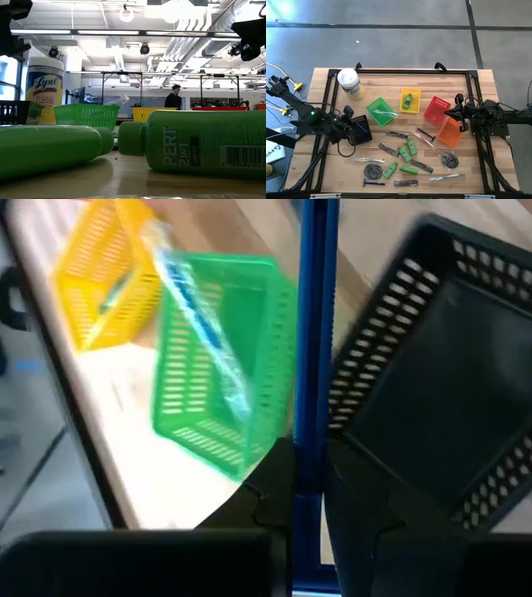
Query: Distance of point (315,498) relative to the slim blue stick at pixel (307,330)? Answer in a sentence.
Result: distance from the slim blue stick at pixel (307,330) to point (315,498) is roughly 43 mm
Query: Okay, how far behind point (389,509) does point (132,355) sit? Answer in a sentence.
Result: The front-to-back separation from point (389,509) back to point (132,355) is 360 mm.
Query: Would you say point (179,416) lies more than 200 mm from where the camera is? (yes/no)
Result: yes
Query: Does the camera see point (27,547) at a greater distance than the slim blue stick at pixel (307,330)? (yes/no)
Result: no
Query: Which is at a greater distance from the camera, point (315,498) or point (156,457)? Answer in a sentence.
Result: Between point (315,498) and point (156,457), the object deeper in the scene is point (156,457).
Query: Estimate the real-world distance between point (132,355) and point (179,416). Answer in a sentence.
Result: The straight-line distance between point (132,355) and point (179,416) is 147 mm.
